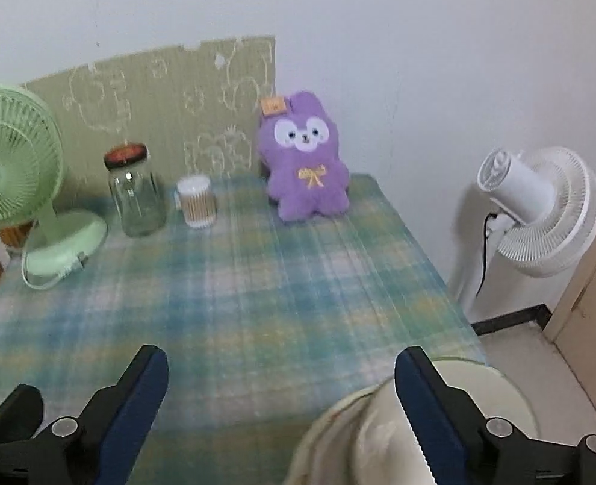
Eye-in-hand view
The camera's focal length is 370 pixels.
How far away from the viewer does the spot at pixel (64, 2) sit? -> I'd say 42.8 cm.
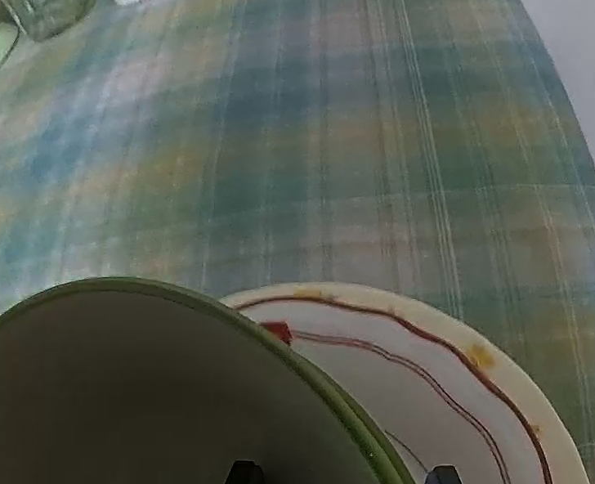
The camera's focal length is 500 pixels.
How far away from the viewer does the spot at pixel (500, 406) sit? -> I'd say 13.6 cm.
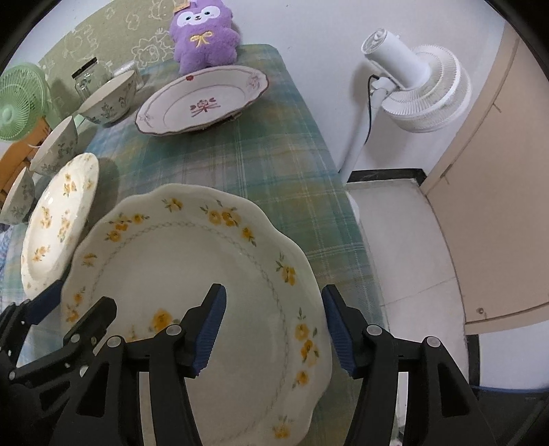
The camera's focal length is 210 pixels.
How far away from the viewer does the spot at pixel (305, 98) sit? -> I'd say 55.8 cm.
